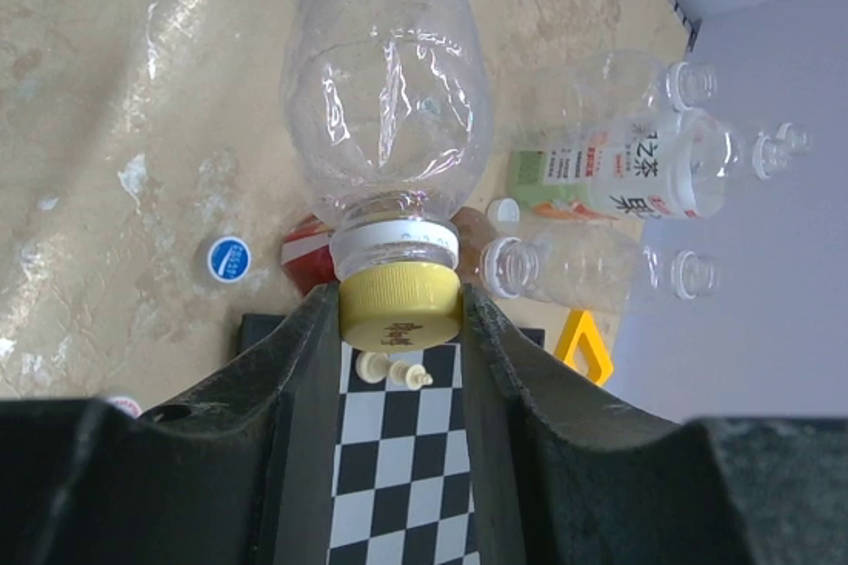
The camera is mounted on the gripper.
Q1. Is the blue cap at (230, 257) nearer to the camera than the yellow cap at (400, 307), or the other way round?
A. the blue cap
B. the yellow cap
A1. B

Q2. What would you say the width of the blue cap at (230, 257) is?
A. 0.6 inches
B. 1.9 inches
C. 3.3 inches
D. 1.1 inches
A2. D

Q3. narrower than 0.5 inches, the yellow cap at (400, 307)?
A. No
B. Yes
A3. A

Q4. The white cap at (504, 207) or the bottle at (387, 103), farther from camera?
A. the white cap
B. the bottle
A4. A

